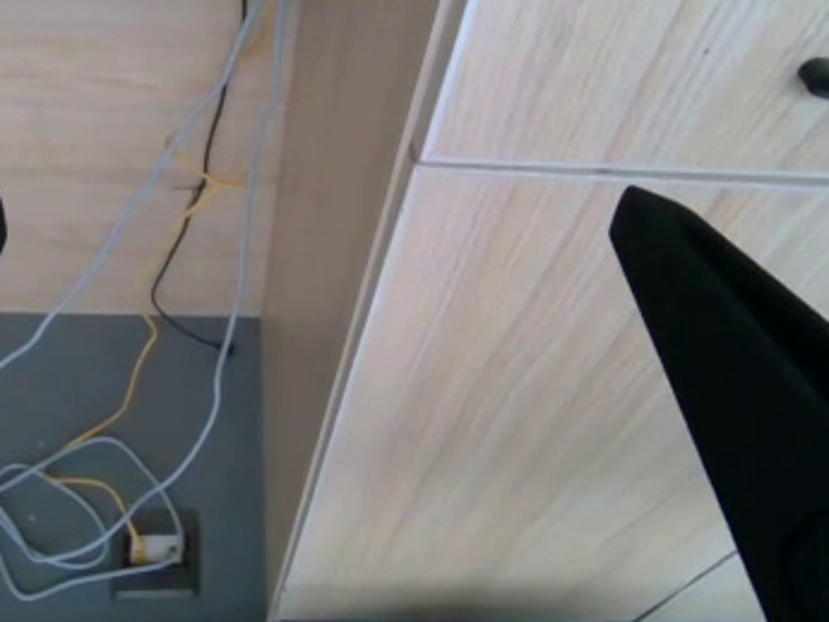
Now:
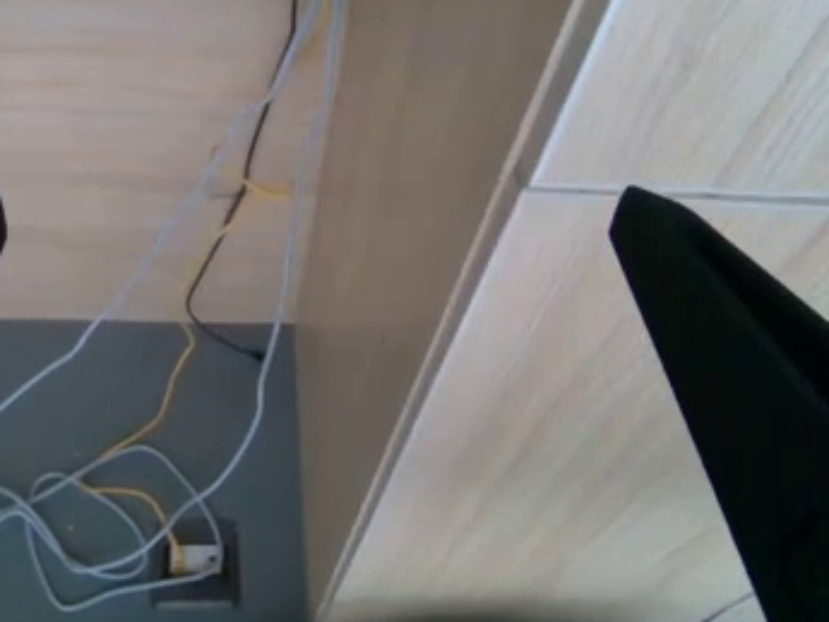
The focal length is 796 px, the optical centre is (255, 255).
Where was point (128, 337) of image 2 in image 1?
[87, 329]
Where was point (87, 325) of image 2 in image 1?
[43, 318]
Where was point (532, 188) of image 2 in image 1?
[423, 164]
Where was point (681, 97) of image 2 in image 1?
[558, 71]
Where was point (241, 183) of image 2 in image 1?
[201, 176]
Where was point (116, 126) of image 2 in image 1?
[73, 118]
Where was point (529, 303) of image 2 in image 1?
[439, 280]
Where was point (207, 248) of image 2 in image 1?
[170, 241]
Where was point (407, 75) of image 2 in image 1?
[335, 61]
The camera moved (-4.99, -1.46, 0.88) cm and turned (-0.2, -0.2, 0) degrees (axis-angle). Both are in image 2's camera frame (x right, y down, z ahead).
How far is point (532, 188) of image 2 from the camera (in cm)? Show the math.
In image 1: (423, 164)
Lens distortion: small
Corrected for the turn = (423, 164) rotated by (0.2, 0.2, 0) degrees = (426, 161)
Parallax in x = 426 - 532 = -106 px
Pixels from centre = 426 - 255 = 171 px
Depth = (focal length · move right - pixels from centre · move ahead) / parallax = (796 · (-4.99) - 171 · 0.88) / (-106) = (-3972.04 - 150.48) / (-106) = -4122.52 / (-106) = 38.9 cm
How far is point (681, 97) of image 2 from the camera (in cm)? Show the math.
In image 1: (558, 71)
Lens distortion: small
Corrected for the turn = (558, 71) rotated by (0.2, 0.2, 0) degrees = (561, 68)
Parallax in x = 561 - 681 = -120 px
Pixels from centre = 561 - 255 = 306 px
Depth = (focal length · move right - pixels from centre · move ahead) / parallax = (796 · (-4.99) - 306 · 0.88) / (-120) = (-3972.04 - 269.28) / (-120) = -4241.32 / (-120) = 35.3 cm
